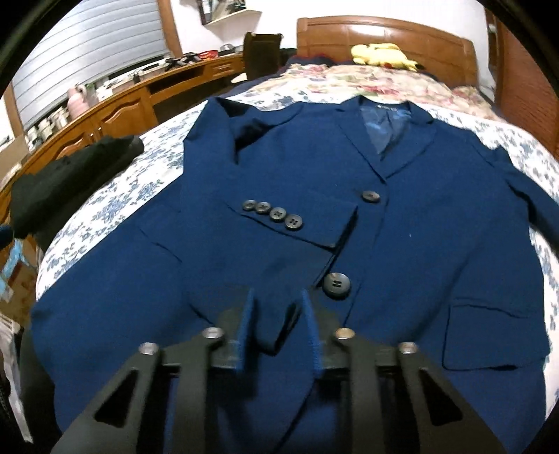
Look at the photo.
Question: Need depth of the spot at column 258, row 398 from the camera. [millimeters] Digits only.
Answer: 91

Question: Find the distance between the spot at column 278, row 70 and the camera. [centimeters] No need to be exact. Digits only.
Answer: 114

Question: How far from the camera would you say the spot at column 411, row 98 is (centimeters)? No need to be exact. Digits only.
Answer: 57

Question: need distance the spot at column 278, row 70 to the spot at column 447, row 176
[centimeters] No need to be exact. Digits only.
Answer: 140

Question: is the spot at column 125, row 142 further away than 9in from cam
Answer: yes

